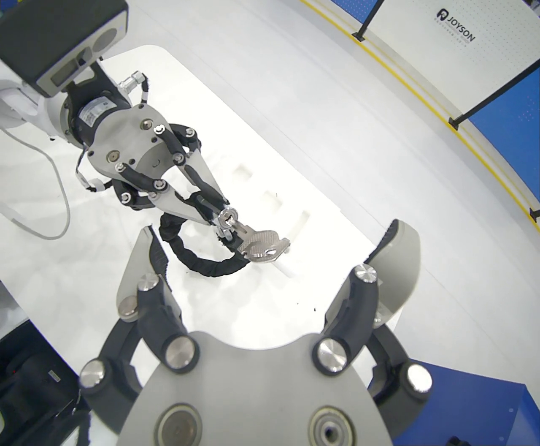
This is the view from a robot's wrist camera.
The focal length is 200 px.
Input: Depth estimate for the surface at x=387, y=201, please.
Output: 1.45 meters.
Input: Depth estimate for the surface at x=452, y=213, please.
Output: 1.62 meters.
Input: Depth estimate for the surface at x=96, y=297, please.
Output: 0.34 meters.
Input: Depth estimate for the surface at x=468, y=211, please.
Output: 1.70 meters.
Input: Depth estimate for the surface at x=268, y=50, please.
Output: 1.63 meters.
